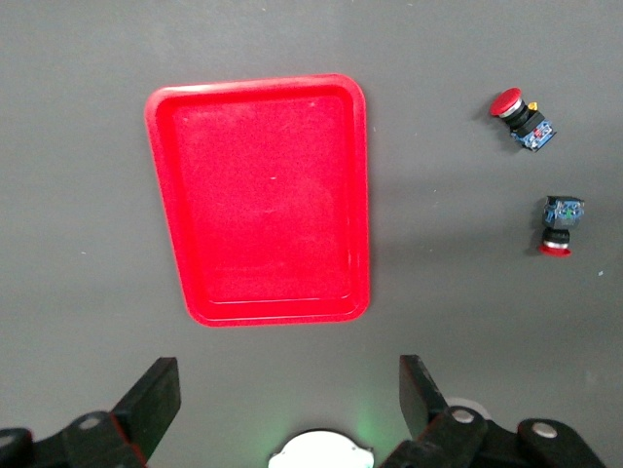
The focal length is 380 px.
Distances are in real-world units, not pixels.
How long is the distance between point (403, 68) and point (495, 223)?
0.242m

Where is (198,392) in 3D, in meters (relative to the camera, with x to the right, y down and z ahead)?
(-0.196, 0.259, 0.632)

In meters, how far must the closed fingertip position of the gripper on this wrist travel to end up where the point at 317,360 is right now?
0.459

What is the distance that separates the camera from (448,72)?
1.483 feet

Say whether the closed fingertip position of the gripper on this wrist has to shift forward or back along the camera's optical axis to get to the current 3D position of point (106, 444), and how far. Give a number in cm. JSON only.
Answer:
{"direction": "back", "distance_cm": 7.1}

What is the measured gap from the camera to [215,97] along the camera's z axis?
18.01 inches

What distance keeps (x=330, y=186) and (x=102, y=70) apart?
31.5cm

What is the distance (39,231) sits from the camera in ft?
1.756

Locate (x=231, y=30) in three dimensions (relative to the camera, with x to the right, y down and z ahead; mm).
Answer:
(-98, -243, 440)

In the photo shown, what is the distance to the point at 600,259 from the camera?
533 millimetres

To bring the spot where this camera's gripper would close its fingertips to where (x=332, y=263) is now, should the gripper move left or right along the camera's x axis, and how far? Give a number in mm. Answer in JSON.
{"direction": "right", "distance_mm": 36}

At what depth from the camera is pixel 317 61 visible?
45.0 cm

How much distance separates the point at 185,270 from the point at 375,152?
307 millimetres

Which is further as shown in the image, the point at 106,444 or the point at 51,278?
the point at 51,278

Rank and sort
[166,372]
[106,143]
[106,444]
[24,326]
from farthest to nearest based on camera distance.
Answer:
[24,326]
[106,143]
[166,372]
[106,444]

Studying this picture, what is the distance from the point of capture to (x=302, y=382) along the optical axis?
2.034 feet

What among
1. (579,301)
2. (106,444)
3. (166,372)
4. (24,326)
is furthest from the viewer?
(24,326)

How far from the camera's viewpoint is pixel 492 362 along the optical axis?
59.8 cm

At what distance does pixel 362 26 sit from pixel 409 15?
5.5 cm

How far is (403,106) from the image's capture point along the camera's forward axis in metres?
0.467

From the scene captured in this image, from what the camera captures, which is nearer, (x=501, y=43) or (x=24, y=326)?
(x=501, y=43)

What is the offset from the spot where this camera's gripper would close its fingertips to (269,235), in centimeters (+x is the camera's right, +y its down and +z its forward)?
(-5.3, -6.6, 36.6)

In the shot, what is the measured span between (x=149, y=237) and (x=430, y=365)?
0.473 m

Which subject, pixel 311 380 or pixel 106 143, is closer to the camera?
pixel 106 143

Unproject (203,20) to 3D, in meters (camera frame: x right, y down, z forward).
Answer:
(-0.129, -0.253, 0.437)

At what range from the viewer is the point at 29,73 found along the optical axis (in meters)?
0.460

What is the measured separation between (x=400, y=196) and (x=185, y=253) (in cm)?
30.6
